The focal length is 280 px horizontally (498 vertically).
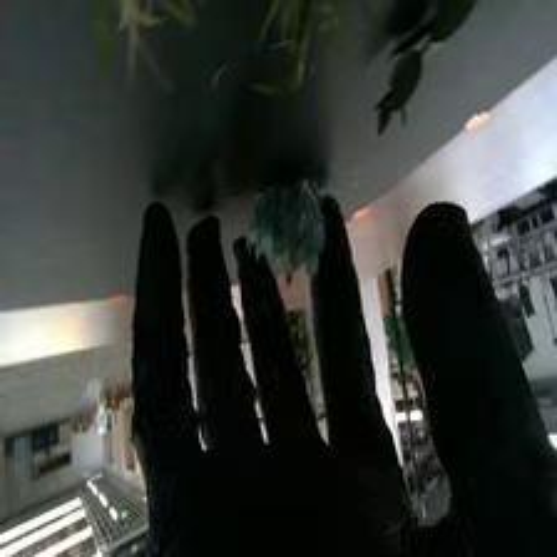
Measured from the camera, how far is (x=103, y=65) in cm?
8.0

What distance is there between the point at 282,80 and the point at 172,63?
36 millimetres

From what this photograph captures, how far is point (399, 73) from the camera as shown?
11.2 centimetres

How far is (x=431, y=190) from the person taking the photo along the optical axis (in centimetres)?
23.6

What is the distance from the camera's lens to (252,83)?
0.322ft

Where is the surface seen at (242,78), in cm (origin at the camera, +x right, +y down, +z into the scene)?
(-1.3, -3.8, 9.6)

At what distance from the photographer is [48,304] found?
0.194 m

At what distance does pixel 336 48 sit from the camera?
0.097 m

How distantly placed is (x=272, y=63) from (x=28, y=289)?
175mm

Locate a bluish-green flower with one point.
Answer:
[287, 227]

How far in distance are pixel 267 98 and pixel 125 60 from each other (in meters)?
0.047

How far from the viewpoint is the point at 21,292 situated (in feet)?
0.555

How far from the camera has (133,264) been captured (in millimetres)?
184

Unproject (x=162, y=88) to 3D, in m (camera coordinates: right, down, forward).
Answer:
(-0.038, -0.034, 0.090)
